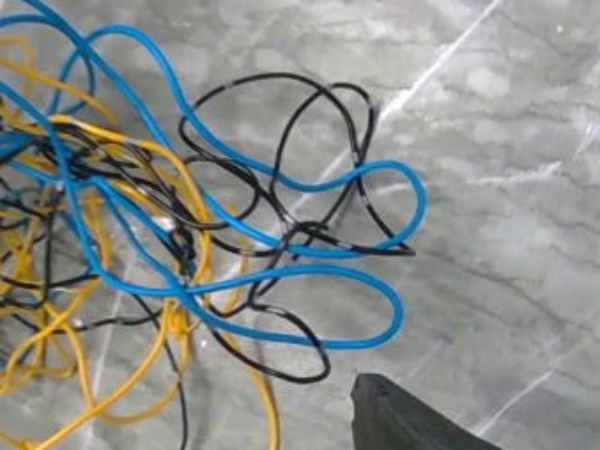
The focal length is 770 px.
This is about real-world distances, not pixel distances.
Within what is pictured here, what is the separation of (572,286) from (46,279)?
0.516 feet

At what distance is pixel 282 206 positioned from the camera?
0.218m

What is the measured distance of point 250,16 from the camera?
0.218 metres

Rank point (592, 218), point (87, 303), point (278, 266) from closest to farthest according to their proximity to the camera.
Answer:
point (592, 218) < point (278, 266) < point (87, 303)

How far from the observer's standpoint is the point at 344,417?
0.215 m

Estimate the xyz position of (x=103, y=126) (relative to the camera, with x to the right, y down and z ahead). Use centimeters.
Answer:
(-6.1, -3.0, 23.4)

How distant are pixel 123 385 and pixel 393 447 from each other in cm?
13.9

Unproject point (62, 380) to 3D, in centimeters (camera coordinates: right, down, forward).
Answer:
(-8.0, 5.2, 24.7)

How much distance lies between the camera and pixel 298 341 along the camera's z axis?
0.218 metres

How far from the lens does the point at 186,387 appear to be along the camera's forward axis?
0.231 m

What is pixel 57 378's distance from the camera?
0.812 ft

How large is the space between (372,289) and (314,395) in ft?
0.115

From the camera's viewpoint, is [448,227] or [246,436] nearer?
[448,227]

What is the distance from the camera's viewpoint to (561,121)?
19.4cm

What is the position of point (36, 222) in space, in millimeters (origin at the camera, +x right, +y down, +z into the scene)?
(-87, -1, 244)

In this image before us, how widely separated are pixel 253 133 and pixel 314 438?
0.088 meters

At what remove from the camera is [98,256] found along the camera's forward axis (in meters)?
0.237

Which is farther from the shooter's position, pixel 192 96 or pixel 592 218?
pixel 192 96

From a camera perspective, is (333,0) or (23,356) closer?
(333,0)

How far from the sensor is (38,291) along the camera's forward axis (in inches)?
9.74

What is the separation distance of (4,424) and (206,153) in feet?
0.407

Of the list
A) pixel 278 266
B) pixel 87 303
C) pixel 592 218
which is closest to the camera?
pixel 592 218
